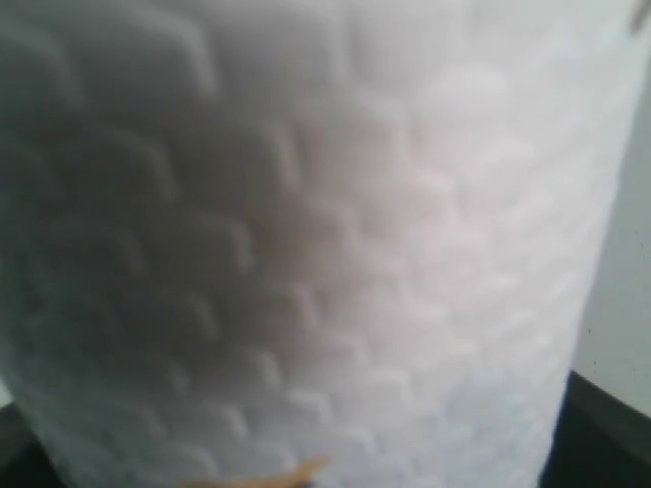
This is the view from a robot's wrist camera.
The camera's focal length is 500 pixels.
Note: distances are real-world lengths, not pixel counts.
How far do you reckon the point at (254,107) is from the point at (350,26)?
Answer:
0.4 inches
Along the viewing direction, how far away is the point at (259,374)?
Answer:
2.1 inches
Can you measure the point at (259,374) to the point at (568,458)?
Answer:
2.0 inches
